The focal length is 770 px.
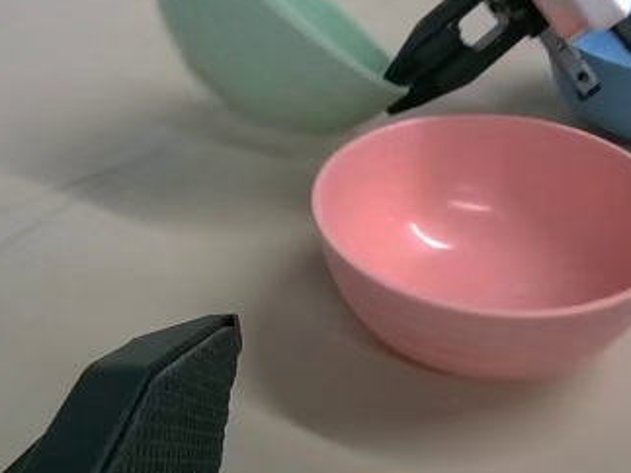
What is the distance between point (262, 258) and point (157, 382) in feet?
0.82

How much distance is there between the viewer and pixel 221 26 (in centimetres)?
34.5

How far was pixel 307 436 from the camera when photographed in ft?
0.79

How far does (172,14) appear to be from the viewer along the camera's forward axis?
358mm

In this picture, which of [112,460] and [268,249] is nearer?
[112,460]

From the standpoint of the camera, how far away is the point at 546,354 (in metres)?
0.23

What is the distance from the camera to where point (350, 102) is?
0.36 m

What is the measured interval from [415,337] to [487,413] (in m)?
0.04

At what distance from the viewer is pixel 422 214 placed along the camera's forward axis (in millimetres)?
326

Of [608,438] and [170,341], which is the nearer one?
[170,341]

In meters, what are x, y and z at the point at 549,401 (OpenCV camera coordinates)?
(0.078, 0.055, 0.249)

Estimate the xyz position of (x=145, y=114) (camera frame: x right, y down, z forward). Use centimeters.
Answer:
(-9.3, -6.8, 44.7)

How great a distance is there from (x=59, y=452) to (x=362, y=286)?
0.589 feet

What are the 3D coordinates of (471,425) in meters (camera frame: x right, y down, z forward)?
(0.050, 0.061, 0.242)

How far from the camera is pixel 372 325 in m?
0.26

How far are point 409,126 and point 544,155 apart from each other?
5.8 centimetres

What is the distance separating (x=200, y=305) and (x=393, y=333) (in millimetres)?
86

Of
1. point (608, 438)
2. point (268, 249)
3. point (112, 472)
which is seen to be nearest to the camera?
point (112, 472)

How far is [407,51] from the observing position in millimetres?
353

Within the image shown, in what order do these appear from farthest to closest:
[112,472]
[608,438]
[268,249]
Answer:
1. [268,249]
2. [608,438]
3. [112,472]

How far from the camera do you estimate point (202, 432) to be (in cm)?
8.7

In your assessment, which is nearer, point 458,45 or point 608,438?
point 608,438

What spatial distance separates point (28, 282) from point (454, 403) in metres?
0.18
